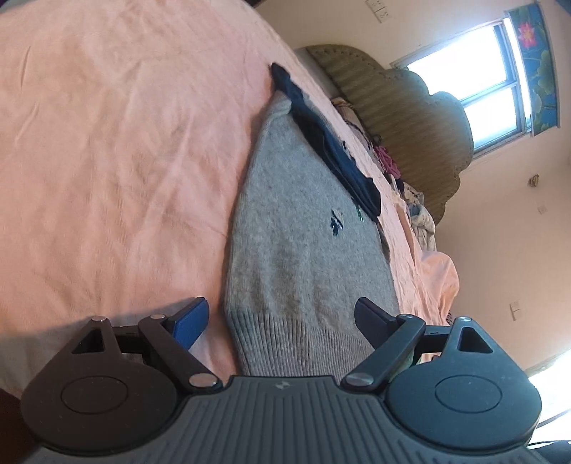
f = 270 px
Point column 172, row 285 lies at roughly 14.0 centimeters from the camera.
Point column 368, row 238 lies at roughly 46.4 centimeters from the camera.
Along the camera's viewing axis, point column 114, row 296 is 11.0 centimeters out.
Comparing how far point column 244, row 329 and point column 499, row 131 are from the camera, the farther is point column 499, row 131.
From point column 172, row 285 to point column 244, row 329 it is 5.4 centimeters.
